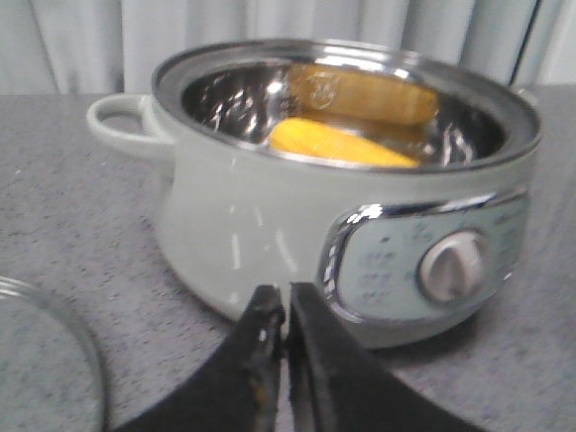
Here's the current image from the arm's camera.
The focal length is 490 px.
Estimate the camera's range to the surface at (x=437, y=87). In centimeters, please.
38.2 centimetres
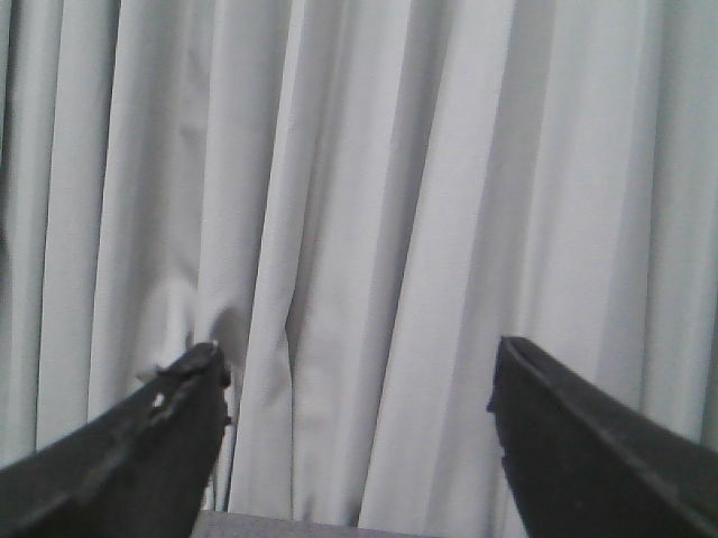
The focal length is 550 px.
Estimate the camera's range to the surface at (x=107, y=151). In centimeters, please.
66.1 centimetres
